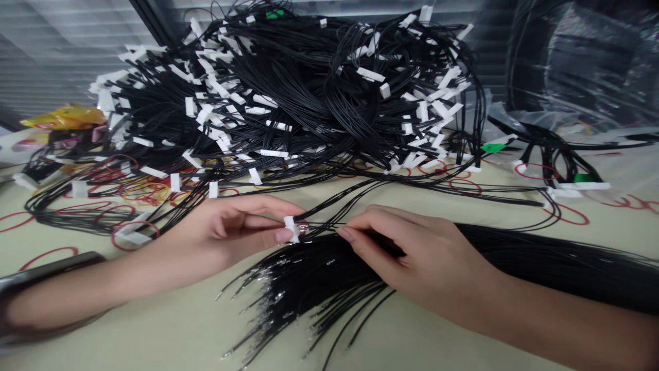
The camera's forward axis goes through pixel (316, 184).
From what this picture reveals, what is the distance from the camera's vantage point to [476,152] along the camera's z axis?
22.8 cm

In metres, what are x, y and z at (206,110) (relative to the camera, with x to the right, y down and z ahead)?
(-0.124, -0.111, 0.183)

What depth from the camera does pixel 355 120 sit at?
0.603 ft

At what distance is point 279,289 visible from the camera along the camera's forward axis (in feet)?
0.393

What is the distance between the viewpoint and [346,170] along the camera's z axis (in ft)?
0.712

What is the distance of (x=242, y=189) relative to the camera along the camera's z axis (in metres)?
0.211

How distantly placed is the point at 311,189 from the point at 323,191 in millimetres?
16

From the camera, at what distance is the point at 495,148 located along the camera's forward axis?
0.210 m

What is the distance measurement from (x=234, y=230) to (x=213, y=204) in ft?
0.161

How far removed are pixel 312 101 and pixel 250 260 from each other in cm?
24.1

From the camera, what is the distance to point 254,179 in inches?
7.71

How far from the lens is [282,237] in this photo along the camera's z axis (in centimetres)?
13.1

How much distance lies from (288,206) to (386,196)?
0.126m

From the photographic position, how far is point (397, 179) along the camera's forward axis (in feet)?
0.669

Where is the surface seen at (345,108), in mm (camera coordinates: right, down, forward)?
(32, -112, 180)

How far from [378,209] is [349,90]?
220mm

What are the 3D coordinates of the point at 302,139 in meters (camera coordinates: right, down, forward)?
(-0.019, -0.077, 0.210)
